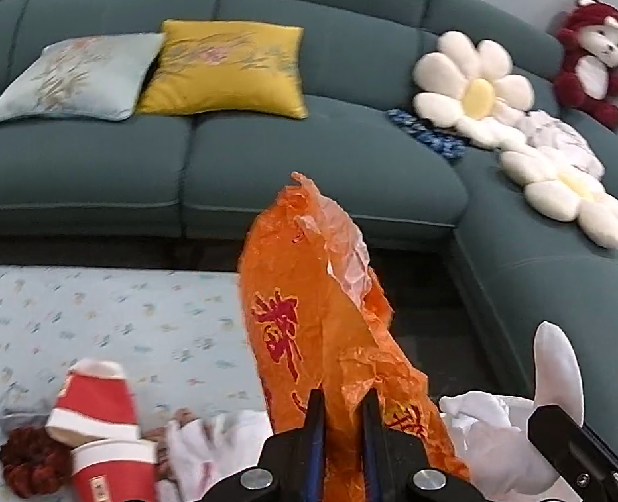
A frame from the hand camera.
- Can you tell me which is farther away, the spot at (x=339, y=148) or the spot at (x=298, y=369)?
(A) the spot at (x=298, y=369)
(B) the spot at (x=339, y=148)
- (B)
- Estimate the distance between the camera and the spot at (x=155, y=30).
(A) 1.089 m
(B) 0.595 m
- (A)
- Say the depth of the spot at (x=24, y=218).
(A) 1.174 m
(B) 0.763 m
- (B)
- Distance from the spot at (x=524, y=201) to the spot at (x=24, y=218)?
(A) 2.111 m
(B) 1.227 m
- (B)
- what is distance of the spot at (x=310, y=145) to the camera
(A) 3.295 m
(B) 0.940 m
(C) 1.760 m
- (B)
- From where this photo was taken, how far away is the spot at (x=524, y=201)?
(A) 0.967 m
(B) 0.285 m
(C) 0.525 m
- (A)
